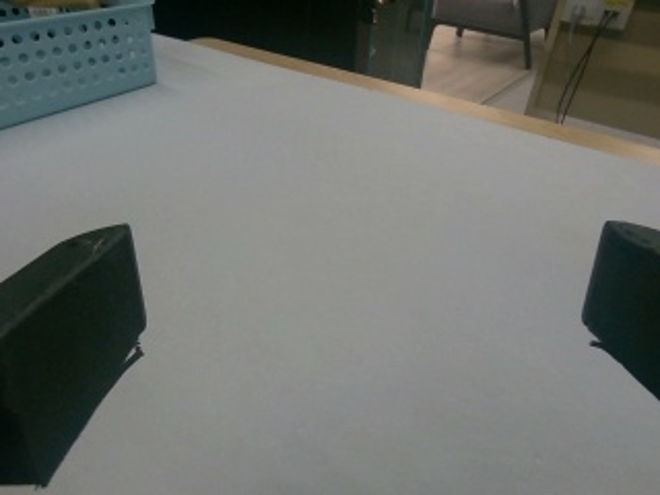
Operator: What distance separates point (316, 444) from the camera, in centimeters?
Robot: roughly 18.1 cm
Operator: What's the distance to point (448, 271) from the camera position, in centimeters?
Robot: roughly 27.2 cm
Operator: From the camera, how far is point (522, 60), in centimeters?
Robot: roughly 324.2 cm
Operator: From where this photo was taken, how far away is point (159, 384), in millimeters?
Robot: roughly 200 mm
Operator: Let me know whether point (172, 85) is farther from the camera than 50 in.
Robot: no
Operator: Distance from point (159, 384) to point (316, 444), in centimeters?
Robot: roughly 7.6 cm
